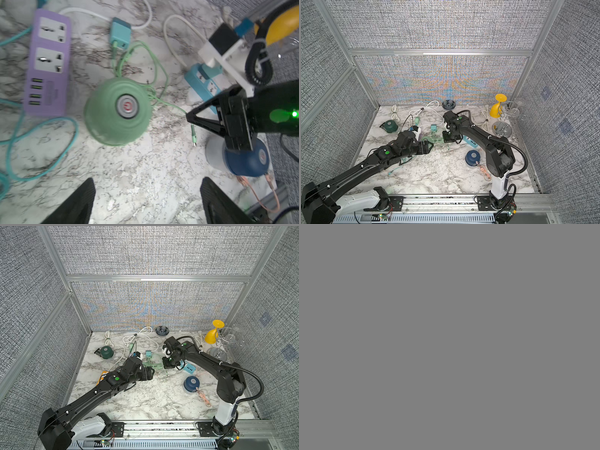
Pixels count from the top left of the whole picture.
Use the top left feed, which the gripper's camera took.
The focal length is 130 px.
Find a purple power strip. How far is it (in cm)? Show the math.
Location: (48, 61)
Opposite edges: (44, 116), (52, 12)
Size in pixels = √((52 − 44)² + (116 − 12)²) = 104 px
Actual size ≈ 15.3 cm
Depth = focal length × actual size ÷ size in pixels = 130 × 15.3 ÷ 104 = 19.1 cm
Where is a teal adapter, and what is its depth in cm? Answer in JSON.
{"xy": [119, 34], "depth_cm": 26.1}
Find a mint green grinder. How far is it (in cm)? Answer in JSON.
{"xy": [116, 116], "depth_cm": 14.2}
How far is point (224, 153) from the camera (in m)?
0.301
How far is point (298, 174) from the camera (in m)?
0.503
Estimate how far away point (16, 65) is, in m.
0.195
